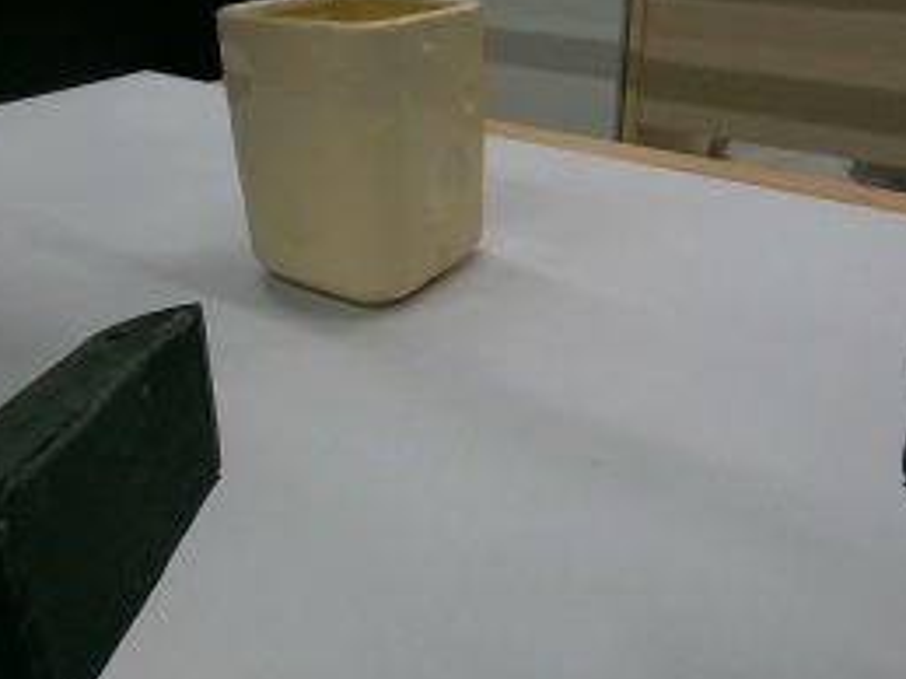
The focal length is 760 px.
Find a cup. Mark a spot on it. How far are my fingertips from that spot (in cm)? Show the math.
Where the fingertips would meet: pixel (552, 330), depth ≈ 11.2 cm
Cup: pixel (351, 64), depth ≈ 25.2 cm
Ahead = object depth - fingertip depth = 25.2 - 11.2 = 14.0 cm
Right of the fingertips ≈ -5.5 cm
Down from the fingertips ≈ -8.0 cm
Total distance = √(ahead² + right² + down²) = √(14.0² + (-5.5)² + (-8.0)²) = 17.0 cm
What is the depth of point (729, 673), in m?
0.16
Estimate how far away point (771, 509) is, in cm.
20.7
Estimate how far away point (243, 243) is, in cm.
36.2
